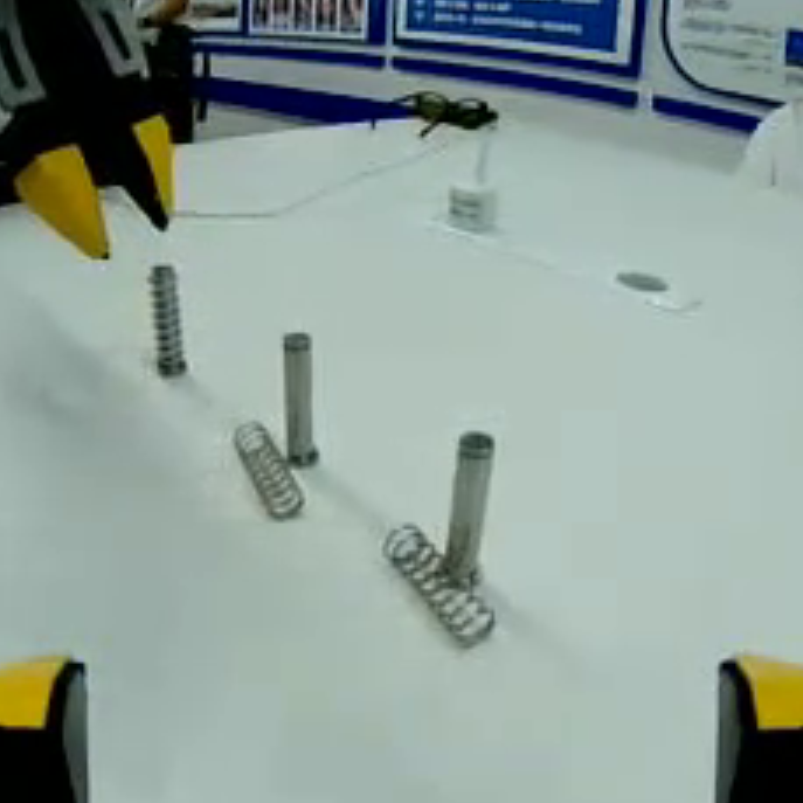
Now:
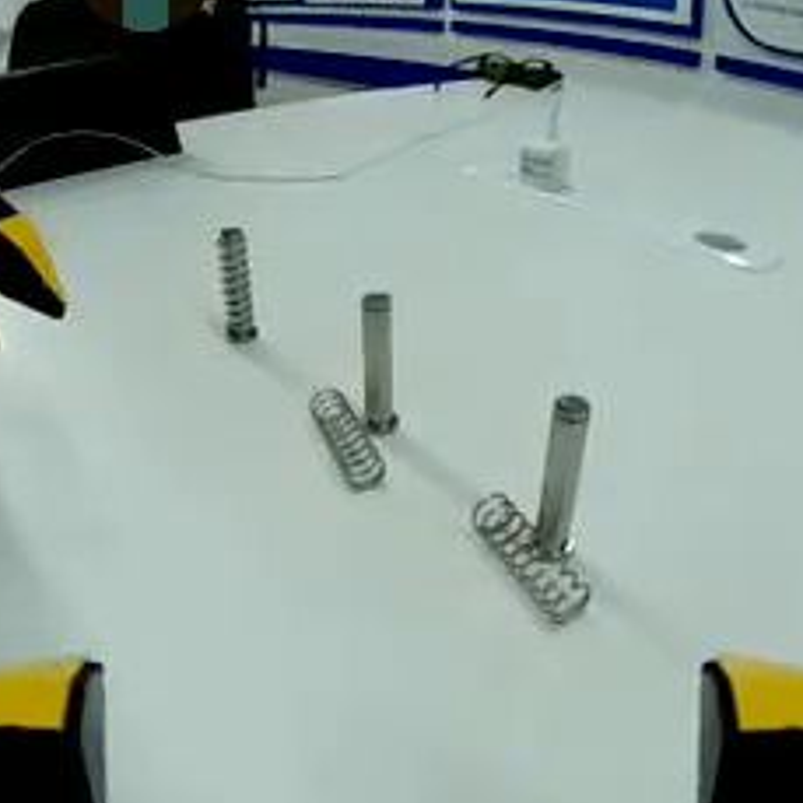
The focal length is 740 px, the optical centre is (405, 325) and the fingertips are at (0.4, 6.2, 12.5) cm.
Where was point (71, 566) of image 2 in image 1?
[9, 586]
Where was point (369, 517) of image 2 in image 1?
[288, 545]
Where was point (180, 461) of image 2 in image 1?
[110, 489]
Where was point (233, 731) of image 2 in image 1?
[162, 742]
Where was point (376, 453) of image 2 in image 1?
[295, 485]
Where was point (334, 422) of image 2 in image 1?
[256, 455]
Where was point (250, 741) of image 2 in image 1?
[178, 753]
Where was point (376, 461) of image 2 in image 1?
[296, 492]
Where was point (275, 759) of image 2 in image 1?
[200, 769]
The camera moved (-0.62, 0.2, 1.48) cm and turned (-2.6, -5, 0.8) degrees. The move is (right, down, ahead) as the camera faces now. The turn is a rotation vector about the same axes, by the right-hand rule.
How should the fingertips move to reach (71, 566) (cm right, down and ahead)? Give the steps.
Same point in image 1: (9, 586)
Lens distortion: too large to triangulate
Estimated depth ≈ 22.4 cm
Right of the camera ≈ -11.3 cm
Down from the camera ≈ 8.2 cm
From the fingertips = (right, down, depth) - fingertips = (-11.3, 8.2, 22.4) - (0.4, 6.2, 12.5) = (-11.7, 2.0, 9.9) cm
Between the fingers? no
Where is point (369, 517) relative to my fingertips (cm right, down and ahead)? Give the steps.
Same point in image 1: (288, 545)
Lens distortion: too large to triangulate
Estimated depth ≈ 25.3 cm
Right of the camera ≈ -1.3 cm
Down from the camera ≈ 6.7 cm
From the fingertips = (right, down, depth) - fingertips = (-1.3, 6.7, 25.3) - (0.4, 6.2, 12.5) = (-1.7, 0.5, 12.8) cm
Between the fingers? no
